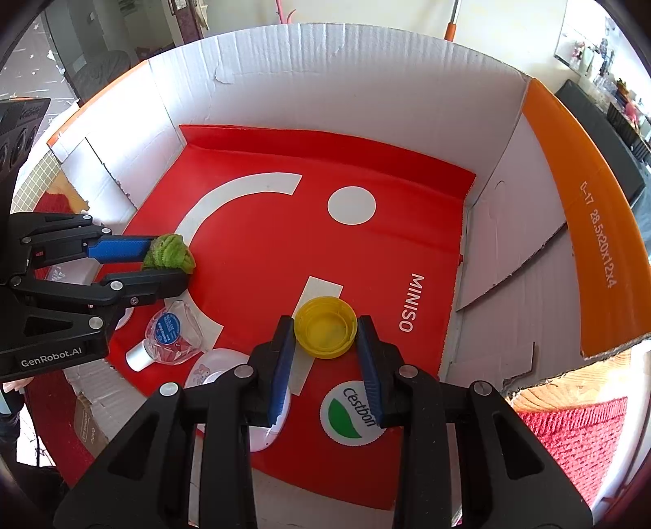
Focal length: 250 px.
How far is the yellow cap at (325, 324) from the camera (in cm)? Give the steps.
Actual span ≈ 3.1 cm
Opposite edges: (323, 296), (328, 359)
Span in the image = sqrt((328 - 323)^2 + (359 - 296)^2) = 63 px
Depth = focal length * actual span / span in the image = 250 * 3.1 / 63 = 12.3 cm
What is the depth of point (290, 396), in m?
0.111
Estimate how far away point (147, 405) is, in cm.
5.0
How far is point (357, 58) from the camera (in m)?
0.108
